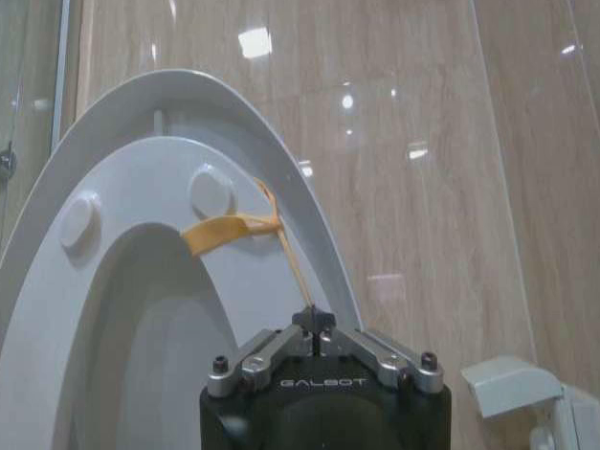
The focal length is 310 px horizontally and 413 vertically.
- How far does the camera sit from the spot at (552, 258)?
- The camera sees the spot at (552, 258) at a depth of 0.525 m.
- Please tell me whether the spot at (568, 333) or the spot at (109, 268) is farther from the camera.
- Looking at the spot at (568, 333) and the spot at (109, 268), the one further back is the spot at (568, 333).
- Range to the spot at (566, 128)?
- The spot at (566, 128) has a depth from the camera of 0.501 m.
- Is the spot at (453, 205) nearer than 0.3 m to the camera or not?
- No.
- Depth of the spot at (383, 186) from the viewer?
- The z-distance from the camera to the spot at (383, 186) is 0.634 m.
